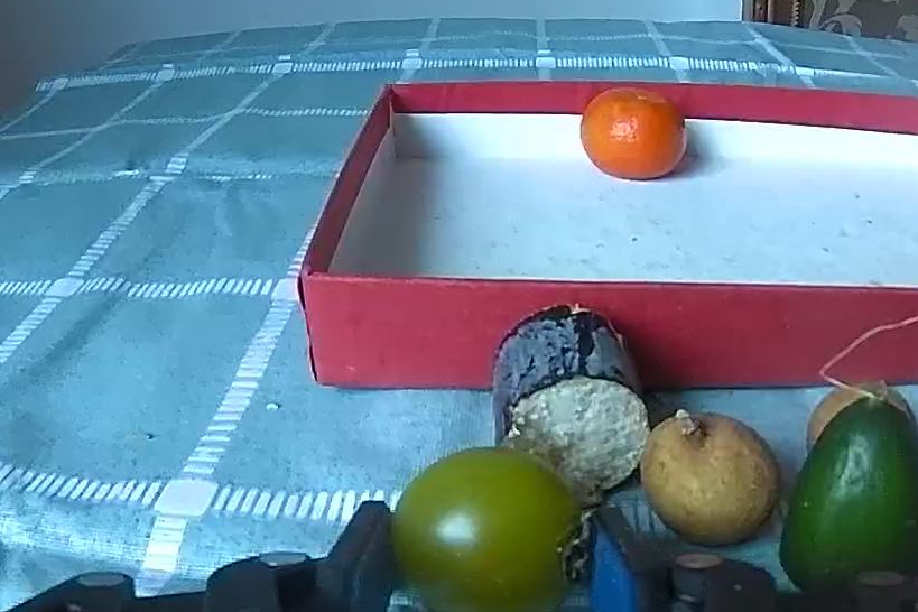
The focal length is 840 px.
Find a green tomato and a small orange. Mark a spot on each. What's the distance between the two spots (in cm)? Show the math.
Green tomato: at (489, 537), depth ≈ 14.1 cm
Small orange: at (632, 132), depth ≈ 32.9 cm
Gap across the image ≈ 12.7 cm
Depth gap = 32.9 − 14.1 = 18.8 cm
Total distance = √(gap across the image² + depth gap²) = √(12.7² + 18.8²) = 22.7 cm
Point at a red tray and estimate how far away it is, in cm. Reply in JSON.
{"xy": [767, 334], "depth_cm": 20.6}
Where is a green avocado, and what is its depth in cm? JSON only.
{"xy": [856, 509], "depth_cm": 14.8}
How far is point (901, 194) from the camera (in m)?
0.34
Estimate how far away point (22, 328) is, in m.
0.25
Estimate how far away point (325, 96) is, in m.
0.48
